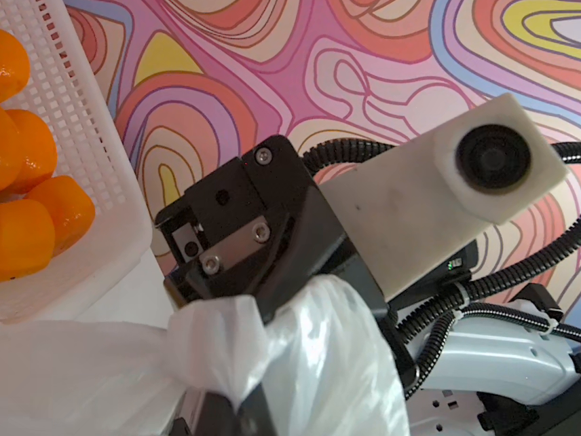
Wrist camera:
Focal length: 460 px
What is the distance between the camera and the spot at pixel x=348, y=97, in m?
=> 0.698 m from the camera.
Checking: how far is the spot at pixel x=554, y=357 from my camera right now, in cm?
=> I'd say 42.0 cm.
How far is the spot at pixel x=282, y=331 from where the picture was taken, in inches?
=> Estimated at 4.1 in.
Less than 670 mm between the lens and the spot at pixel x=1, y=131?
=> Yes
